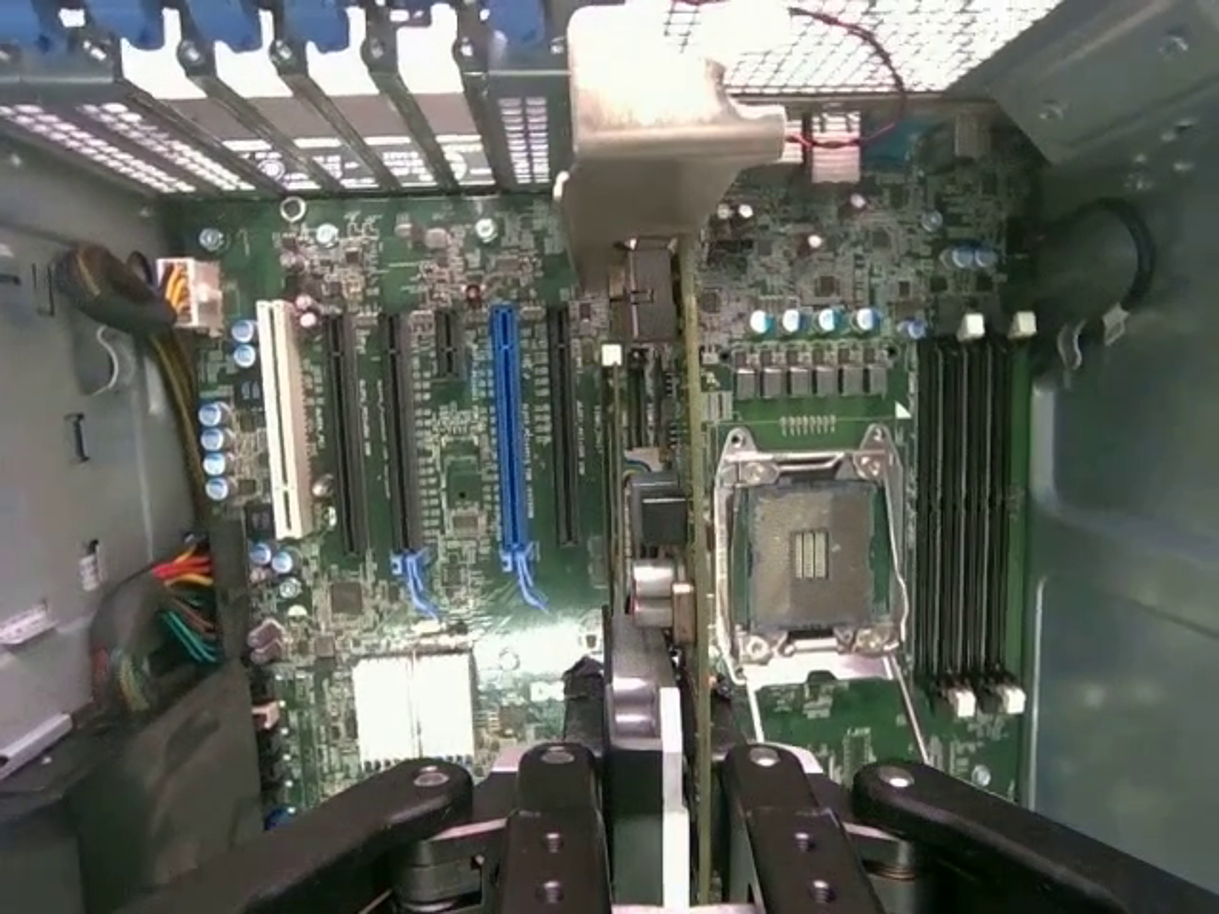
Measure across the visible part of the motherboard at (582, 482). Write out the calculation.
Actual size: about 31.4 cm
Edges: (208, 491), (1021, 473)
Apparent size = sqrt((1021 - 208)^2 + (491 - 473)^2) = 813 px
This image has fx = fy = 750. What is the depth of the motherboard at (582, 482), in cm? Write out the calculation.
Distance from the camera = focal length * actual size / apparent size = 750 * 31.4 / 813 = 29.0 cm
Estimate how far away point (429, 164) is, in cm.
24.2
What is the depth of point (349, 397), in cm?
27.7
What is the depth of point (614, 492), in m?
0.286
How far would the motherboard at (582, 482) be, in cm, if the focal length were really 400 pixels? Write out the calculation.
Distance from the camera = focal length * actual size / apparent size = 400 * 31.4 / 813 = 15.4 cm
